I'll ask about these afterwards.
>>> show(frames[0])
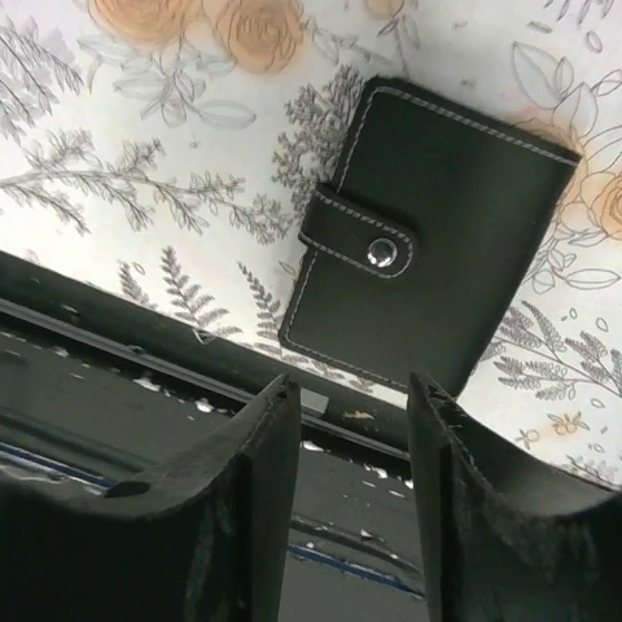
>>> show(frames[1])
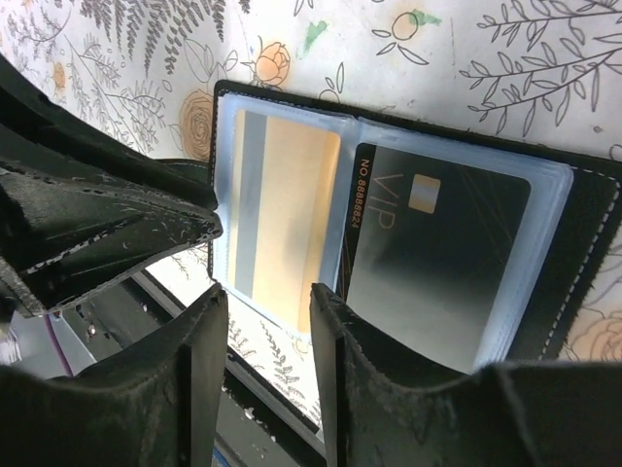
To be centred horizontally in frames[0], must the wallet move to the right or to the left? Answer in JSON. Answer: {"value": "left"}
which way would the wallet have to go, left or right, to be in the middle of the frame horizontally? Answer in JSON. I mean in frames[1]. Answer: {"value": "left"}
